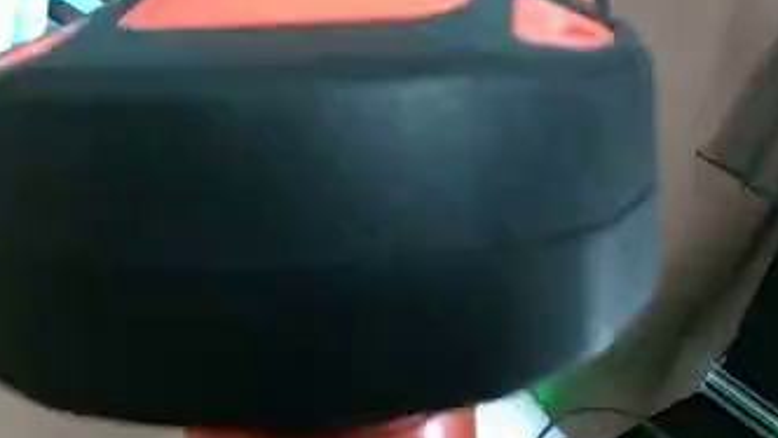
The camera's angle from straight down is 54°.
